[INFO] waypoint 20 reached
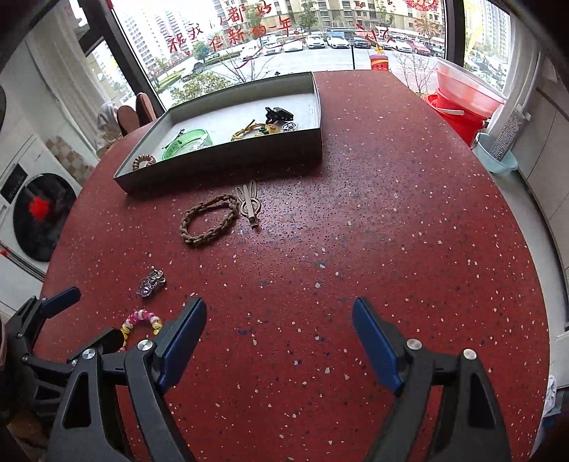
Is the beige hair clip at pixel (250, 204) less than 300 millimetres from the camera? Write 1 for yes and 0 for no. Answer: 1
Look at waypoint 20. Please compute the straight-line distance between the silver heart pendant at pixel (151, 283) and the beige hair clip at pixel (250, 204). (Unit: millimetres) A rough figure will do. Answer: 115
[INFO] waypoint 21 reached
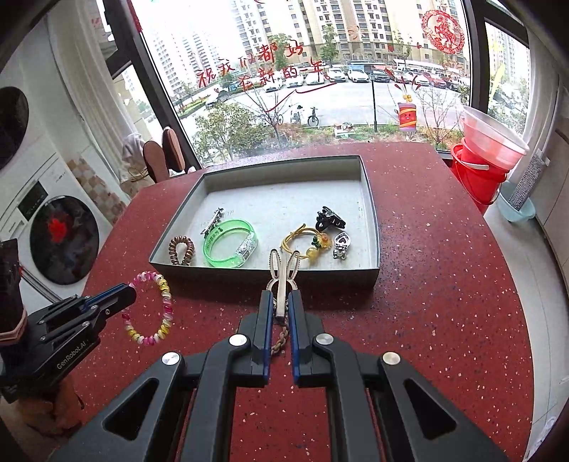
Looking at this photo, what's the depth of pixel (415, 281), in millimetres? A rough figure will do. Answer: 202
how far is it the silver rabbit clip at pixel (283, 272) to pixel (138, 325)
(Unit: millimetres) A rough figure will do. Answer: 248
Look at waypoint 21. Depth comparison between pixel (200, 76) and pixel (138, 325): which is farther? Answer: pixel (200, 76)
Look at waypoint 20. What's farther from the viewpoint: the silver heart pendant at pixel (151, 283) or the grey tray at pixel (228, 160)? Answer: grey tray
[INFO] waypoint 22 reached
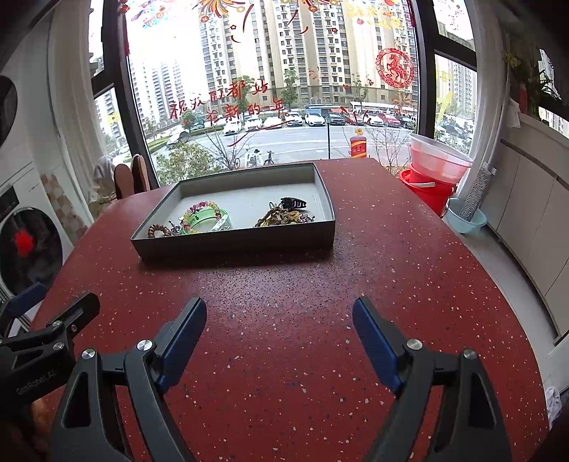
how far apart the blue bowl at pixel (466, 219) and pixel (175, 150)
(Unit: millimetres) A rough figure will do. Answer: 1859
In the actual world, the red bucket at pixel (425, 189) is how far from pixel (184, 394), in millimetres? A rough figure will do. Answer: 1172
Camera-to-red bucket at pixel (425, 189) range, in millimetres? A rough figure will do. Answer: 892
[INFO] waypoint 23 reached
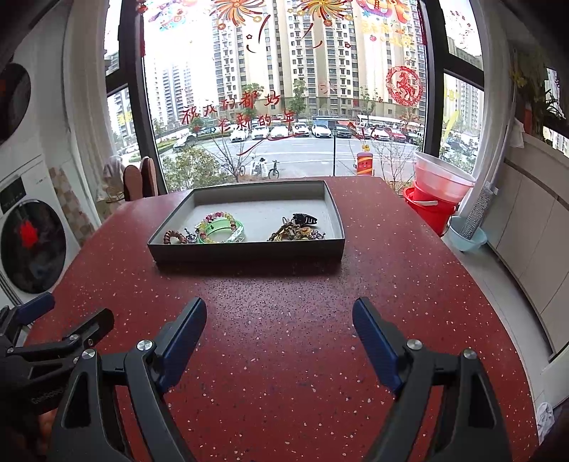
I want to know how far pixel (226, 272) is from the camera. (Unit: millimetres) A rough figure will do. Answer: 291
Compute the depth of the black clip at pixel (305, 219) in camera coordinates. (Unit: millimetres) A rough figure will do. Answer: 352
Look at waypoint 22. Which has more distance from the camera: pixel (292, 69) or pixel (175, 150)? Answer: pixel (175, 150)
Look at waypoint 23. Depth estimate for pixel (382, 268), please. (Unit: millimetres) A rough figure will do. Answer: 275
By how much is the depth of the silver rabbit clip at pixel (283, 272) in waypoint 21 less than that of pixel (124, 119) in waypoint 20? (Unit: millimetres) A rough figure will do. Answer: 572
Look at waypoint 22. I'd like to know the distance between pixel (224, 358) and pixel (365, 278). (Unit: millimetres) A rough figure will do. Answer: 166
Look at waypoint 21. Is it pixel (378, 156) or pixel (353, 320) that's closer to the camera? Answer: pixel (353, 320)
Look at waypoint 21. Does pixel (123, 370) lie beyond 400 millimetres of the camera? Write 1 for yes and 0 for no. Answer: 0
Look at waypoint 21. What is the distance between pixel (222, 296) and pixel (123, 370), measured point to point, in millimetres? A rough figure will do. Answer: 187
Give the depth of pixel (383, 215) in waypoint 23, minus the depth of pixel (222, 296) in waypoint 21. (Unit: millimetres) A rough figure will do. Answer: 134
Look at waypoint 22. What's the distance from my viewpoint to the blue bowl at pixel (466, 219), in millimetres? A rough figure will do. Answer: 996
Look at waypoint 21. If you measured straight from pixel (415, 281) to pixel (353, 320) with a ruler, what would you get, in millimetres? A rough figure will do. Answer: 83
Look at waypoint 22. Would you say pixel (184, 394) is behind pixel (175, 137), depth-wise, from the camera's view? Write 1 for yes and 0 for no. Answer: 0
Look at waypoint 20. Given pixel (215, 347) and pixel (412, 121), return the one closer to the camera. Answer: pixel (215, 347)
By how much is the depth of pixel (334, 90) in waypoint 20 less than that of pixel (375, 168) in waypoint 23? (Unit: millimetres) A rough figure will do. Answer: 882
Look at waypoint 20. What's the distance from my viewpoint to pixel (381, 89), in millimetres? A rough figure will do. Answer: 283
